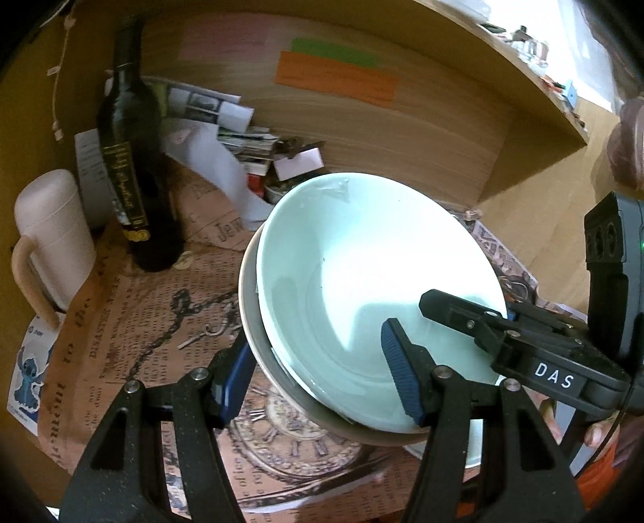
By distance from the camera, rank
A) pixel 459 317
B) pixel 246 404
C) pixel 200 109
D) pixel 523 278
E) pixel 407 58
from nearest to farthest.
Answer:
pixel 459 317, pixel 246 404, pixel 200 109, pixel 407 58, pixel 523 278

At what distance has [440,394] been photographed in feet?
0.212

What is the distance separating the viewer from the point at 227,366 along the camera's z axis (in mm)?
78

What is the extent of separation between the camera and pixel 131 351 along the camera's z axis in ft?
0.549

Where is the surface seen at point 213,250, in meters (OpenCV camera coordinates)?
(-0.133, -0.012, 0.287)

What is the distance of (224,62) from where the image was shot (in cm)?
28.4

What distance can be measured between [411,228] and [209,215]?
0.232 m

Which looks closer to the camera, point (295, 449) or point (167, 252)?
point (295, 449)

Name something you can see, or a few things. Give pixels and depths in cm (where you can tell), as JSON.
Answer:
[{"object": "dark wine bottle", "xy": [133, 181], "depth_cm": 17.7}, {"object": "pale green bowl", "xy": [362, 282], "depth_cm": 15.9}, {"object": "grey-brown outer bowl", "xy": [250, 322], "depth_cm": 9.0}, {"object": "cream mug", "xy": [52, 237]}]

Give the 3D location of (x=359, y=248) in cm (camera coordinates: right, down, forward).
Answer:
(2.6, -0.8, 16.6)

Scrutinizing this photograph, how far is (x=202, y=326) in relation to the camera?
21.2cm

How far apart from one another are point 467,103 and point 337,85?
276 mm

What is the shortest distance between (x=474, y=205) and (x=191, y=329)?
656mm

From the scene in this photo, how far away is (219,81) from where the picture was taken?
0.997ft

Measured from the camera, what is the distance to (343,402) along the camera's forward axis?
0.077m

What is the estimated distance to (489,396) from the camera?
6.1 centimetres

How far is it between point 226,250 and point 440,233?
0.240m

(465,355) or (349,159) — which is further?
(349,159)
